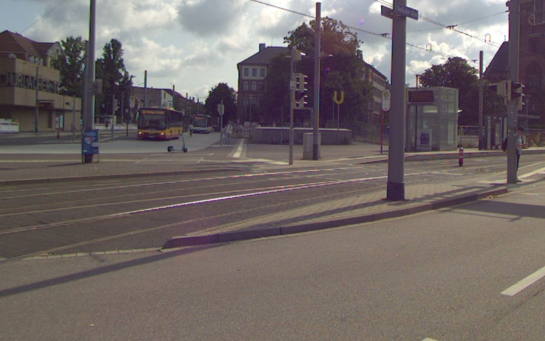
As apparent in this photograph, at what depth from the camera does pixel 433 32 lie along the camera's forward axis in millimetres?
10985

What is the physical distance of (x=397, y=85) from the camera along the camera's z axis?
29455 mm

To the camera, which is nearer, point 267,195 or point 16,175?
point 267,195

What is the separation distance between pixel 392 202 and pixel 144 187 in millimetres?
5781

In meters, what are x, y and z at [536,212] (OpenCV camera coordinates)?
(4.68, 0.71, 9.28)

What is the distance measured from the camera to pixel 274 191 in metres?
12.3

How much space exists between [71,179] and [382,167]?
10723 millimetres

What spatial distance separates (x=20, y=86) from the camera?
182 ft

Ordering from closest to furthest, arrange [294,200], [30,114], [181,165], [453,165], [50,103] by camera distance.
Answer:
[294,200], [181,165], [453,165], [30,114], [50,103]

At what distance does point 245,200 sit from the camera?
35.0ft

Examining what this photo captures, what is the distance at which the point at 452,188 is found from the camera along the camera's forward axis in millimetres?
12063

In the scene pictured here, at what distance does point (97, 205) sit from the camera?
9707 millimetres

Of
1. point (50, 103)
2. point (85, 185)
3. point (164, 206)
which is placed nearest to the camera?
point (164, 206)

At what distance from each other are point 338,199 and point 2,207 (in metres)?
5.92

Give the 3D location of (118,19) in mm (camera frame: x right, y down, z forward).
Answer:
(-6021, -5688, 20358)

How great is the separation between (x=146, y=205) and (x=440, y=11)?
7.19 metres

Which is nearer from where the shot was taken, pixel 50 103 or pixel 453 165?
pixel 453 165

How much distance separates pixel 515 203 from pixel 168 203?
6.81 meters

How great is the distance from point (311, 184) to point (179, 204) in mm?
4716

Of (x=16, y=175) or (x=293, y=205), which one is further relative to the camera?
(x=16, y=175)

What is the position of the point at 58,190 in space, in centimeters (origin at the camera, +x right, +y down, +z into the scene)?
(-457, 41, 1152)

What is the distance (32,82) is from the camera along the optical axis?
57489 millimetres

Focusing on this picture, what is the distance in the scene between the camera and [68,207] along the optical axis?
936 centimetres
